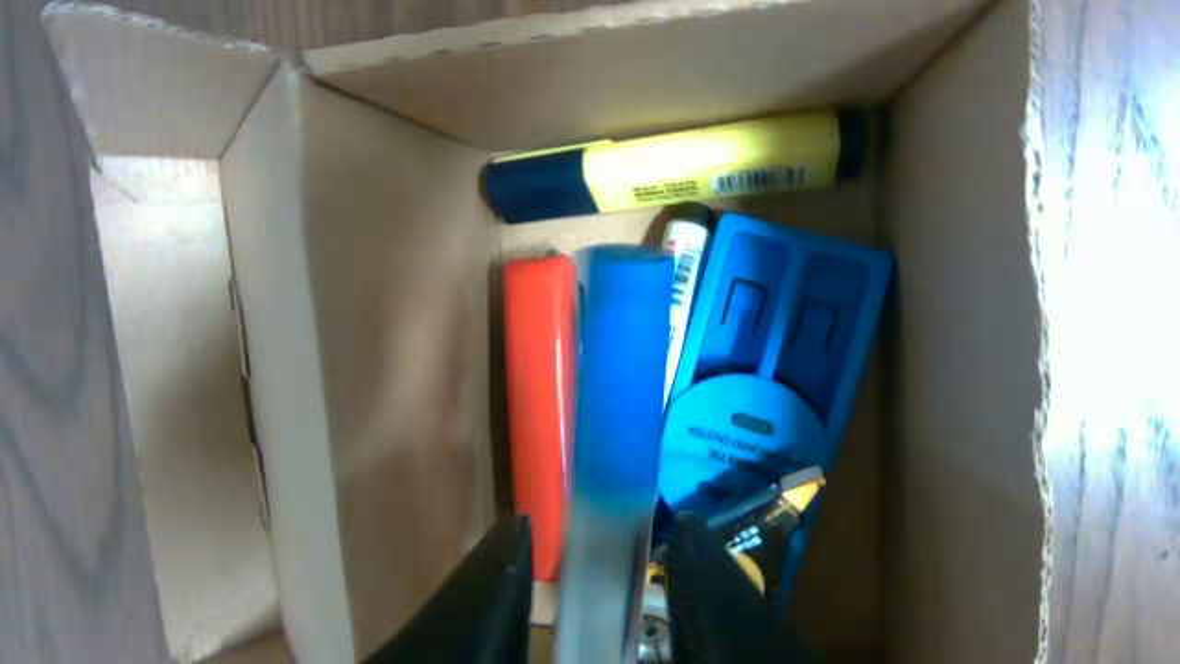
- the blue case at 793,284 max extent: 83 mm
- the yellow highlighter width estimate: 21 mm
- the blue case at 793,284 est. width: 52 mm
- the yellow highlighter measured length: 117 mm
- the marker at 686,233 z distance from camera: 186 mm
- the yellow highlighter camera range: 172 mm
